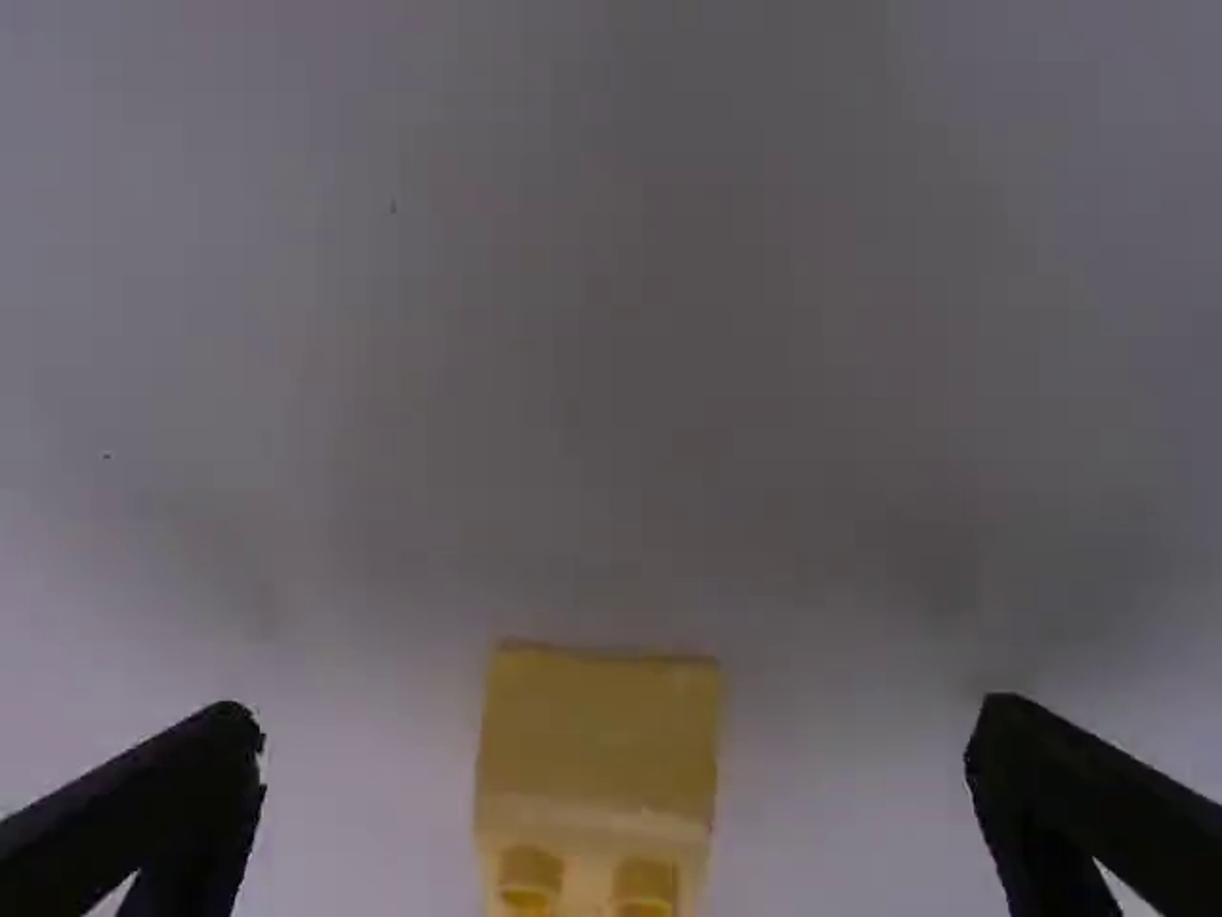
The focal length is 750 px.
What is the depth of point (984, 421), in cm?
7.9
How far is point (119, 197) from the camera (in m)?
0.073
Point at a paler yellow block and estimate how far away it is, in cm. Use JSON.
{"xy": [596, 774], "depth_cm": 10.0}
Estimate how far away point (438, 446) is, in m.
0.087
